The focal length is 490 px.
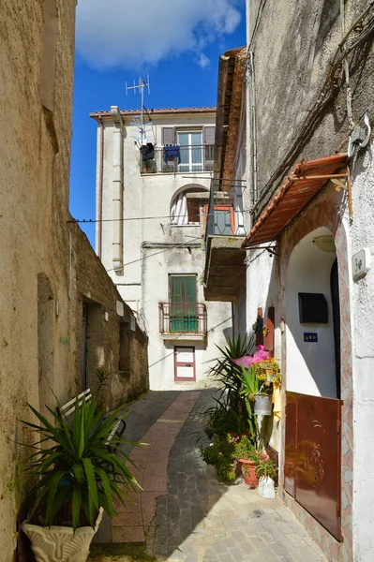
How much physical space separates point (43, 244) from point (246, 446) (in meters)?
3.52

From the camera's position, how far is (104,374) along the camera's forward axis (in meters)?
9.64

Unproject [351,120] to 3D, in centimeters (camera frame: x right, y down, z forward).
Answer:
(126, -123, 374)

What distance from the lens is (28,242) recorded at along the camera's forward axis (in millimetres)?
4531

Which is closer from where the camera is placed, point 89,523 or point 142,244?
point 89,523

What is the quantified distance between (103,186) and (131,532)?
18436mm

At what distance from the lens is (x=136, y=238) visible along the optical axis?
21.4 meters

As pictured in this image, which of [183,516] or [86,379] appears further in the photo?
[86,379]

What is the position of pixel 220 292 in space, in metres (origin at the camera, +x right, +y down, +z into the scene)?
(0.94, 0.33, 13.52)

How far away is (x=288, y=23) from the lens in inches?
231

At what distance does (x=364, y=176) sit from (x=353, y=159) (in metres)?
0.23

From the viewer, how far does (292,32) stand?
5.64m

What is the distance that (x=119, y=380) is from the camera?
11.2 metres

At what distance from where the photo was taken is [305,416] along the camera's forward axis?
4.74 meters

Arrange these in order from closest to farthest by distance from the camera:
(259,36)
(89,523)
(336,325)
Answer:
(89,523), (336,325), (259,36)

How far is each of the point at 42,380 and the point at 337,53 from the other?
464 centimetres

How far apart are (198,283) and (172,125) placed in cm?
750

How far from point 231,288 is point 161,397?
409cm

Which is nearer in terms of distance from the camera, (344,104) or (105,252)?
(344,104)

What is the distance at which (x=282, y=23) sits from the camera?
620cm

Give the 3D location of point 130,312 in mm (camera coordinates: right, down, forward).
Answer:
(-1546, 863, 13367)

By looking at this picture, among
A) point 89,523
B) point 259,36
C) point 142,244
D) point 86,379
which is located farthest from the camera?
point 142,244

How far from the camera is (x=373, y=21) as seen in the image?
3.35 metres
